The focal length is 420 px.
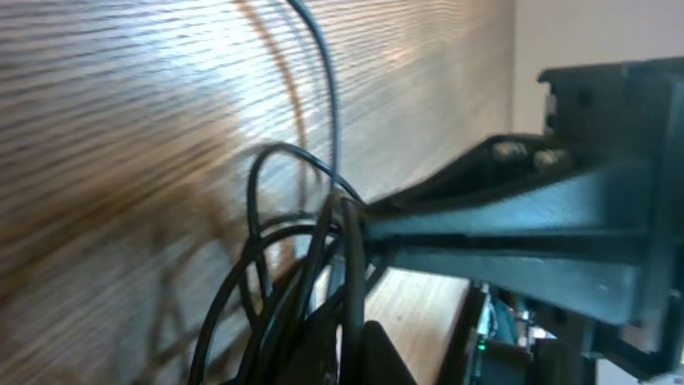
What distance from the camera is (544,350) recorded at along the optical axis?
1.532 ft

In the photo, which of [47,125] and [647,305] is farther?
[647,305]

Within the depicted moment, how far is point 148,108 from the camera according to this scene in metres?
0.118

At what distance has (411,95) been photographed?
306 mm

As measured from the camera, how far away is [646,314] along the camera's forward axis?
0.124m

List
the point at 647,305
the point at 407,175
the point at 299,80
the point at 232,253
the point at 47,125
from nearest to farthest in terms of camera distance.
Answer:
the point at 47,125, the point at 647,305, the point at 232,253, the point at 299,80, the point at 407,175

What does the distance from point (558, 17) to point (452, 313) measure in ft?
1.957

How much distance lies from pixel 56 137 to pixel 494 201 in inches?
4.31

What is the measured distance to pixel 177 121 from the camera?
5.01 inches

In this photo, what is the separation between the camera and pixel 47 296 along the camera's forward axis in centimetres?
9.9

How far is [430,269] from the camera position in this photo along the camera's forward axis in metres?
0.118

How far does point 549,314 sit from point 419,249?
8.1cm

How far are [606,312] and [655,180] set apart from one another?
0.040 meters

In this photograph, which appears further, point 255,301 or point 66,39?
point 255,301

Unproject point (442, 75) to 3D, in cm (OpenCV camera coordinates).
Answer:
(9.1, -10.6, 37.4)

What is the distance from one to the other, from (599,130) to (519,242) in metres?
0.048

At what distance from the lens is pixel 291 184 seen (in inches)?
7.18

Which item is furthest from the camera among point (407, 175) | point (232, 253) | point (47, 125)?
point (407, 175)

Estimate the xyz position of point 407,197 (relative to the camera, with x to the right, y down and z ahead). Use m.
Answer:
(0.021, 0.002, 0.133)

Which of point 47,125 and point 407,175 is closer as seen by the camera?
point 47,125

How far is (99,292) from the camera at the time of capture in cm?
11.0

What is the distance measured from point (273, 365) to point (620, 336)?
0.391 ft

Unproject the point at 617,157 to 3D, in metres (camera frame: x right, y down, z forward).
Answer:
(0.075, -0.009, 0.111)
